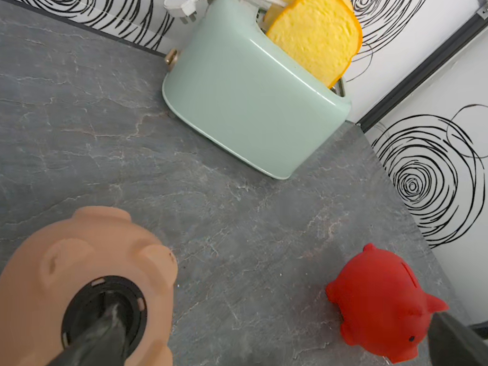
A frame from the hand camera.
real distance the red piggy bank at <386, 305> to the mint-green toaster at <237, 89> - 29.2 centimeters
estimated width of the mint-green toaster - 15.0 centimeters
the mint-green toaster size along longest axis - 21.3 centimeters
